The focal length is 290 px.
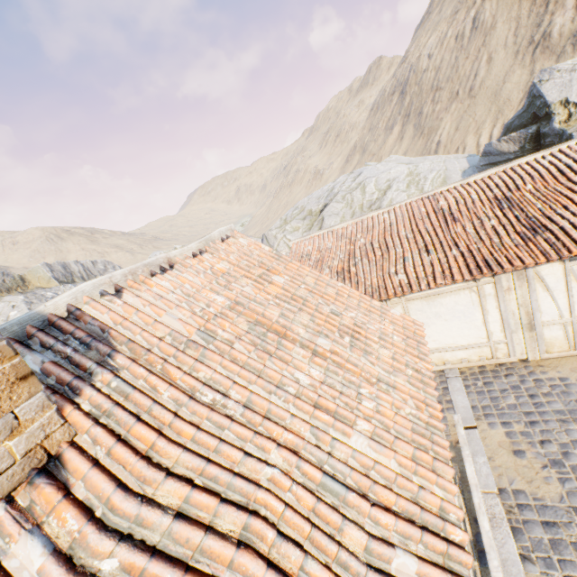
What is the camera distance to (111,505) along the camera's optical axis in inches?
71.6

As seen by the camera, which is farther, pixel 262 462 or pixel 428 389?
pixel 428 389

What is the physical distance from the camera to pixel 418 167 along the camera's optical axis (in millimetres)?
21688

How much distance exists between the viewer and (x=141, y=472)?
2.00m

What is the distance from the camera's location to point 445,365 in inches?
327

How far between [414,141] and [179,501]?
5069cm

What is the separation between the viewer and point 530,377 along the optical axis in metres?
7.08

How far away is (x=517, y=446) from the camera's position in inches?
227

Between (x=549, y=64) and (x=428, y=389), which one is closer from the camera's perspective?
(x=428, y=389)

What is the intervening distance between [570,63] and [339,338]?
68.4 feet

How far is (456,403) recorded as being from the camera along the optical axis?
281 inches

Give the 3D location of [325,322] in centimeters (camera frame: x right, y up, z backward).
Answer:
(58, -52, -446)

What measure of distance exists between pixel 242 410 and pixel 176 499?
84 centimetres

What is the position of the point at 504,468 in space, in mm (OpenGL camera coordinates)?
(4122, -3434, -5508)

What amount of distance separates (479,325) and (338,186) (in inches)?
700

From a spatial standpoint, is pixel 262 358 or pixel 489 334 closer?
pixel 262 358

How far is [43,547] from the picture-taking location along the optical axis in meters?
1.55

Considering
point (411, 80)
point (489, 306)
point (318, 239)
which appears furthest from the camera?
point (411, 80)

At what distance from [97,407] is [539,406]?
27.2ft

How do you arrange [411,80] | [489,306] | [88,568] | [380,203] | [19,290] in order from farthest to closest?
[411,80] → [19,290] → [380,203] → [489,306] → [88,568]

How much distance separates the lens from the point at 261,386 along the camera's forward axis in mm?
2988

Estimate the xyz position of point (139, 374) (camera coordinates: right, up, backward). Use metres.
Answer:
(-1.34, -0.78, -2.60)

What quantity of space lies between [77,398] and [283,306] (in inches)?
106
